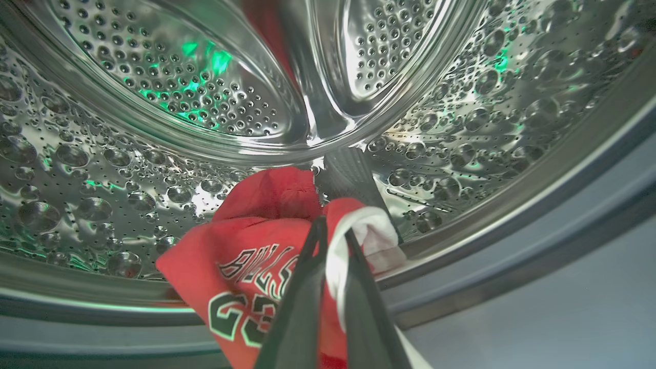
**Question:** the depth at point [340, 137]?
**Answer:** 32.4 cm

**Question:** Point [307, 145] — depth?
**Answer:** 33.3 cm

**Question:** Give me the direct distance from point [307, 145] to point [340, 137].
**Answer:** 4.5 cm

